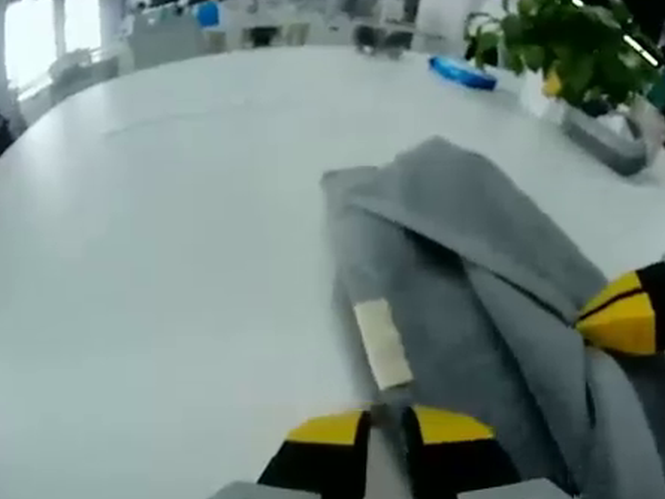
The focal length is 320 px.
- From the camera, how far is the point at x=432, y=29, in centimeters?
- 276.3cm.
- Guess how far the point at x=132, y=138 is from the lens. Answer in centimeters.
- 35.8cm.
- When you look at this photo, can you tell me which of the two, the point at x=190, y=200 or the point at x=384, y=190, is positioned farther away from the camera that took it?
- The point at x=190, y=200.
